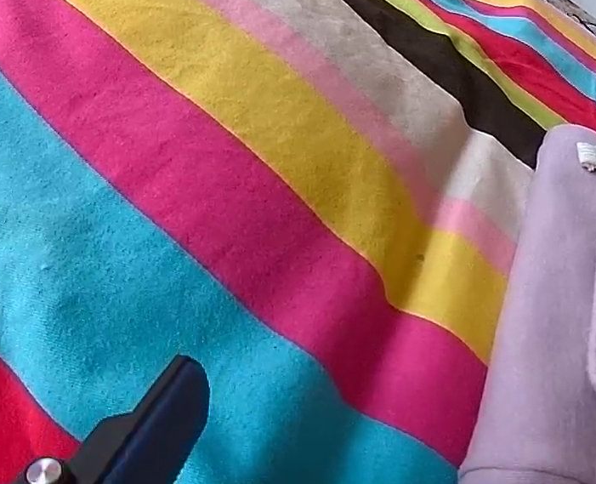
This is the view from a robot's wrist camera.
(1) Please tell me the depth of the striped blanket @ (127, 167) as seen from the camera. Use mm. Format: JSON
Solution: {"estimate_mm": 168}
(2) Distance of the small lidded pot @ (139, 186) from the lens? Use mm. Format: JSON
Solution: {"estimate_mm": null}
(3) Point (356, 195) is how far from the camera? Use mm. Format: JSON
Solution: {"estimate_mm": 195}
